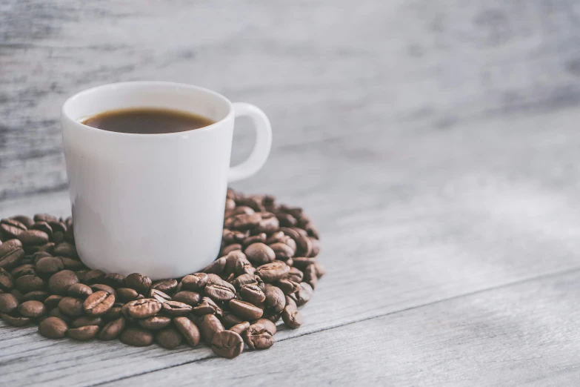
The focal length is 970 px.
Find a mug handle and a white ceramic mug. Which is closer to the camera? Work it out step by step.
Mug handle: at (258, 144), depth ≈ 34.8 cm
White ceramic mug: at (154, 179), depth ≈ 30.5 cm
Comparison: 30.5 < 34.8
Answer: white ceramic mug
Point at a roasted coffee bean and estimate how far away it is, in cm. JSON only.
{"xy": [143, 308], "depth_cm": 29.8}
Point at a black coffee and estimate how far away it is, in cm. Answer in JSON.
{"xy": [147, 121], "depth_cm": 33.3}
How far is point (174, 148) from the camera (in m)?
0.302
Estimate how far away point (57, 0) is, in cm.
38.0
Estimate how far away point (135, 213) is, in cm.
30.9
